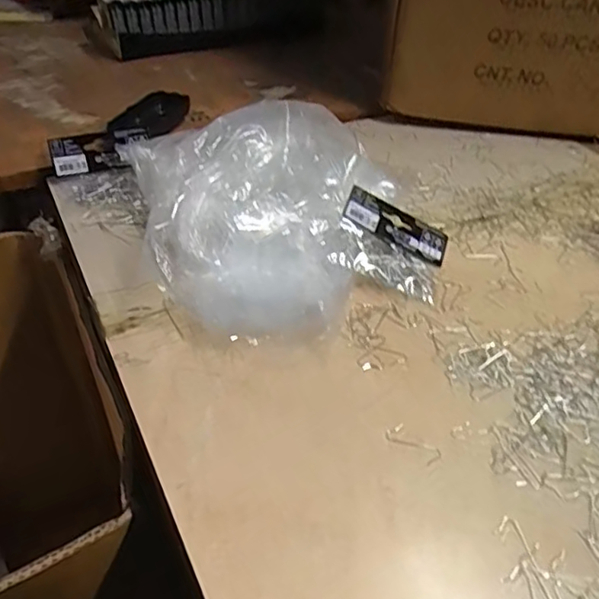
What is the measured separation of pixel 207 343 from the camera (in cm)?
43.9

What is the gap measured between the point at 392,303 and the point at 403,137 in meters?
0.31

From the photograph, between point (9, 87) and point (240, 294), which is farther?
point (9, 87)

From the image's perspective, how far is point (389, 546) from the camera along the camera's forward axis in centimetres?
32.5

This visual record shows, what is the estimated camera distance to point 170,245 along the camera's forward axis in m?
0.49

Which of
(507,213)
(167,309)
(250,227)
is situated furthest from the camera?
(507,213)

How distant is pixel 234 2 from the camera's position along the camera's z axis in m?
0.86

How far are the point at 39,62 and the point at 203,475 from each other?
65.8 centimetres

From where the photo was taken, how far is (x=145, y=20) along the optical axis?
78.2cm

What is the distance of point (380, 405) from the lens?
403 mm

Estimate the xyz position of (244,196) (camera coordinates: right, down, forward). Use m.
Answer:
(-0.047, -0.087, 0.505)

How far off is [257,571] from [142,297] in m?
0.24

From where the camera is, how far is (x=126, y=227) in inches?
21.75

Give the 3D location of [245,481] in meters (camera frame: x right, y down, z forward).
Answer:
(-0.032, 0.108, 0.356)

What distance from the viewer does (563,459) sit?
14.70 inches

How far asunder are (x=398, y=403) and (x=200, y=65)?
0.60 metres

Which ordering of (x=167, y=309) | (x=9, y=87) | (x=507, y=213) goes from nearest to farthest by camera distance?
(x=167, y=309)
(x=507, y=213)
(x=9, y=87)

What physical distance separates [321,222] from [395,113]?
0.28 meters

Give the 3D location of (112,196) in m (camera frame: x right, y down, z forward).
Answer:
(-0.181, -0.100, 0.577)

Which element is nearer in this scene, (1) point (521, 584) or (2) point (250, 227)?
(1) point (521, 584)

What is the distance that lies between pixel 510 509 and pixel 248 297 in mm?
241

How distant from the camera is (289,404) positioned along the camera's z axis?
1.308 feet

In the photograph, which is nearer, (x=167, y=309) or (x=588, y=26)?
(x=167, y=309)
